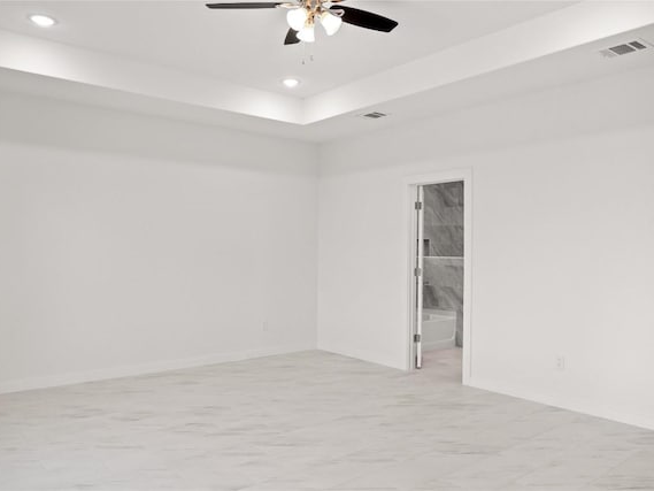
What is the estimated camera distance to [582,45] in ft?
11.9

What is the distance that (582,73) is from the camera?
13.7 feet

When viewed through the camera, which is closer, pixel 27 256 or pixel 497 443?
pixel 497 443

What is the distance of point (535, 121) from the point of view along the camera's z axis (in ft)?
15.4

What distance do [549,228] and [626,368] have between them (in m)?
1.22

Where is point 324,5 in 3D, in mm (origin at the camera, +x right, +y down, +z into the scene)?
(-15, -1489, 3393)

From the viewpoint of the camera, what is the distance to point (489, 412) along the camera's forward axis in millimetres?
4310

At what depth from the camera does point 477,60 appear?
422 cm

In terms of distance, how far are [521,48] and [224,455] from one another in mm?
3417

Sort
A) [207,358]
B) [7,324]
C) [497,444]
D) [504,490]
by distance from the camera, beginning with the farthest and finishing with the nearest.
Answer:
[207,358]
[7,324]
[497,444]
[504,490]

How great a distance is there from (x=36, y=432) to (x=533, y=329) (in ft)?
12.8

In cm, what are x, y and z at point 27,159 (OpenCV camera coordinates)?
(-268, -77, 486)

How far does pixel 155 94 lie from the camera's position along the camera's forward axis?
4.89 meters

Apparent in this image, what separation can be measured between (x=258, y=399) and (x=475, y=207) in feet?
8.63

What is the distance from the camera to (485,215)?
5.06 metres

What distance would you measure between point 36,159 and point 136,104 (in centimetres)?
102

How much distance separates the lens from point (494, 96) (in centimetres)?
480

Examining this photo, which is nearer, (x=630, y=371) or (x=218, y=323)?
(x=630, y=371)

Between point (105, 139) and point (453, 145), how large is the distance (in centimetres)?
339

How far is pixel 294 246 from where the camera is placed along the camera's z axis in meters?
6.77

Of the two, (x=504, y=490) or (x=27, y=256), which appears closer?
(x=504, y=490)

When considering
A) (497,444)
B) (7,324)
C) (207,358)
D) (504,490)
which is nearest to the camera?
(504,490)

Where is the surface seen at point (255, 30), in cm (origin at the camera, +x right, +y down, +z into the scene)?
(-53, -161, 409)
